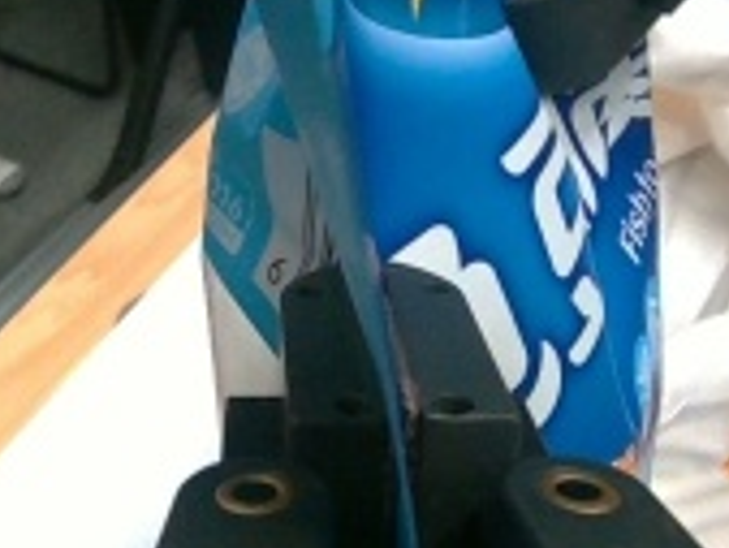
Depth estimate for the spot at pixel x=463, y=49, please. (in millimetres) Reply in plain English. The range from the camera to the spot at pixel x=463, y=49 is 108 millimetres.
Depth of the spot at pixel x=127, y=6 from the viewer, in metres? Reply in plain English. The z-distance from the camera to the spot at pixel x=127, y=6 is 1.562 metres.
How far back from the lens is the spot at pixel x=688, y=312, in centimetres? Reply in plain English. The spot at pixel x=688, y=312 has a depth from the camera of 48.7 centimetres.
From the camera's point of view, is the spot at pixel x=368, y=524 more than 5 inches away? no
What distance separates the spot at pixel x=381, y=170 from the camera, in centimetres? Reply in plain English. The estimated depth of the spot at pixel x=381, y=170 from the camera is 10.5 centimetres.
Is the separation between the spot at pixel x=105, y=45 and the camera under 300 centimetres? yes
